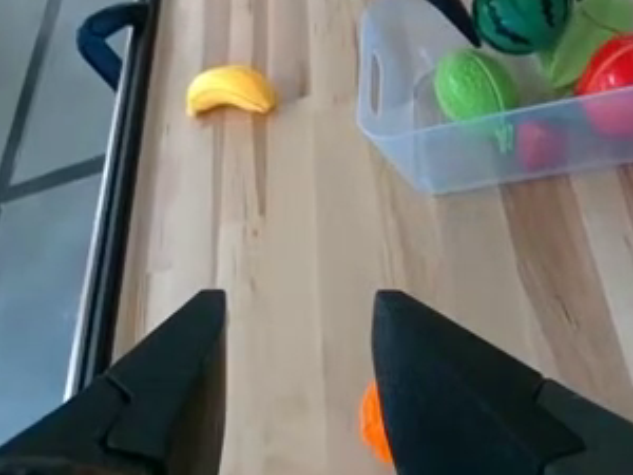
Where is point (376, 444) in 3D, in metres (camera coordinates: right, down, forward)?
(0.035, 0.124, 0.421)

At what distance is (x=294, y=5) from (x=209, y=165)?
0.191m

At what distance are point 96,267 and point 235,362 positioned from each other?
173 millimetres

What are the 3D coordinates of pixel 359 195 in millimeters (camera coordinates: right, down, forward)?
(32, -33, 527)

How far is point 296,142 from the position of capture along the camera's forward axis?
580 mm

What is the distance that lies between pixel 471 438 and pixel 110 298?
53.4 centimetres

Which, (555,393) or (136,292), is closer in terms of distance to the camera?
(555,393)

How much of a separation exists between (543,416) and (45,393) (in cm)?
183.4

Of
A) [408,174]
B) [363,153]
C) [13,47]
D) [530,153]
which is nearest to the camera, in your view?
[530,153]

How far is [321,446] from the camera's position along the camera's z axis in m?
0.445

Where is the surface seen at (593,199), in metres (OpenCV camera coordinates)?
(0.174, -0.025, 0.449)

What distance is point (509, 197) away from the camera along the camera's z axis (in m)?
0.474

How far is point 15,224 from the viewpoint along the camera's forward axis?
210.8 cm

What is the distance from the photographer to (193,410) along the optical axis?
2.81 inches

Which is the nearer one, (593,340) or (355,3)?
(593,340)

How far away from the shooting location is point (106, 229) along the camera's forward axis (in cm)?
60.9

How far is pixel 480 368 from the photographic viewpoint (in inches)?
3.19

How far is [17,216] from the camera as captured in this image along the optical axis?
2121mm

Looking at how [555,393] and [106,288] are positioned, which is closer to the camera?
[555,393]

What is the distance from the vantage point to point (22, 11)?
9.213ft

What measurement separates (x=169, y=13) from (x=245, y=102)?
0.749 ft

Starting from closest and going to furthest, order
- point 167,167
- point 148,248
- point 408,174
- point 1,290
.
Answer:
point 408,174
point 148,248
point 167,167
point 1,290

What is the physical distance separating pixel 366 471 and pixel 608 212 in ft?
0.718
